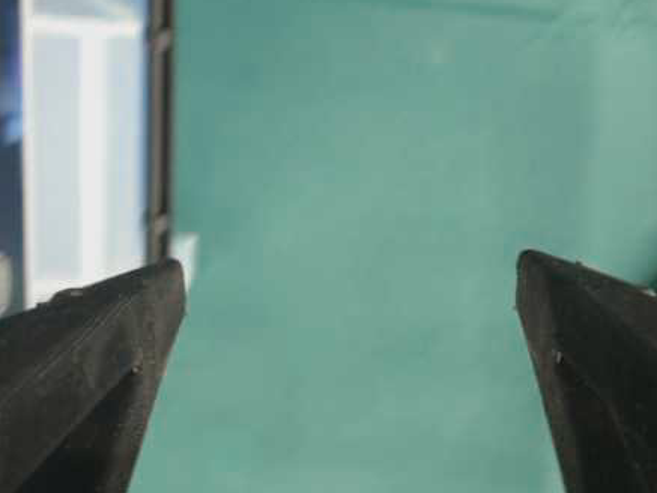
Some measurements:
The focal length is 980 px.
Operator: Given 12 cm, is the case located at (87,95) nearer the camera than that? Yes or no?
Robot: No
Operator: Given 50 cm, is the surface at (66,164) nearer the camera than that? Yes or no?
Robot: Yes
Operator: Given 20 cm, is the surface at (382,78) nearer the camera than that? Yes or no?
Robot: No
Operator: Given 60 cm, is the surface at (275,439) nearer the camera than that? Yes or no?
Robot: Yes
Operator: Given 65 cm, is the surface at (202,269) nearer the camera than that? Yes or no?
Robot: Yes
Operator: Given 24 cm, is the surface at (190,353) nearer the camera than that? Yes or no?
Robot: No
